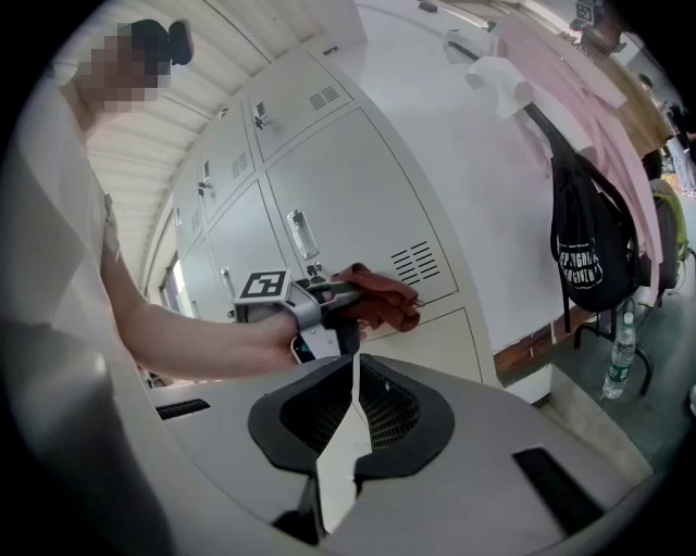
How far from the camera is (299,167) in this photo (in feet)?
1.000

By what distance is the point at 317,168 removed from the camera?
0.294m

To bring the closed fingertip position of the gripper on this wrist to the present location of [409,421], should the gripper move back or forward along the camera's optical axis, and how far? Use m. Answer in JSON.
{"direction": "back", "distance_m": 0.052}

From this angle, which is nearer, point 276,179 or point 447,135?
point 276,179

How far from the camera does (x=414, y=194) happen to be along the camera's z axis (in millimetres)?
248

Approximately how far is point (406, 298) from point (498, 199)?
606 mm

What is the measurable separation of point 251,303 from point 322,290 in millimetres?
92

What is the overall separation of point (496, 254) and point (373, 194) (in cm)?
48.7

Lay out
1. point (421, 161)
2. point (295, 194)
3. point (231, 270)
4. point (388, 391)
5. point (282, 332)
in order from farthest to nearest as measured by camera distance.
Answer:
point (231, 270) > point (295, 194) > point (421, 161) > point (282, 332) > point (388, 391)

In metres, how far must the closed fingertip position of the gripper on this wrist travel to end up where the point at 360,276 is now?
0.144

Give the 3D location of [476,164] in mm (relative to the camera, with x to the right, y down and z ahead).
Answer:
(422, -376, 412)

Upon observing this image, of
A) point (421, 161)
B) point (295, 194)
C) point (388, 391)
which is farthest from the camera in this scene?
point (295, 194)

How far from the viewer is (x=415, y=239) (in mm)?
256

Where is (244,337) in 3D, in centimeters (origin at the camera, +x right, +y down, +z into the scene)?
(-11.7, 6.7, 15.3)

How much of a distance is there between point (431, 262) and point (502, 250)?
454 millimetres

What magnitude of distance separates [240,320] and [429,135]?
732 millimetres

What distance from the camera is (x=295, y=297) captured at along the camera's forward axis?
0.629 ft

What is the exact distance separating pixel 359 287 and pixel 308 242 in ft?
0.481

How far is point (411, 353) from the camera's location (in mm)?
276

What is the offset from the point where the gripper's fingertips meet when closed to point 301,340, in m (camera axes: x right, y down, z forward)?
(-0.051, 0.022, 0.070)

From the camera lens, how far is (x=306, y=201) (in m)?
0.307

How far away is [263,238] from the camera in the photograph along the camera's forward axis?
346mm

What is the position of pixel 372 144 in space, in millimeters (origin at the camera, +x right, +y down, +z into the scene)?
(38, -244, 258)

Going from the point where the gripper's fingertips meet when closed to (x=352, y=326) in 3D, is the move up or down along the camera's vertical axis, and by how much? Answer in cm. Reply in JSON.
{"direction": "down", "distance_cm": 2.4}

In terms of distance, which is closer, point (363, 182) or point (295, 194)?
point (363, 182)

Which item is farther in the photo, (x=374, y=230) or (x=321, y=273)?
(x=321, y=273)

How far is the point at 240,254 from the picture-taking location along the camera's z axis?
0.375 m
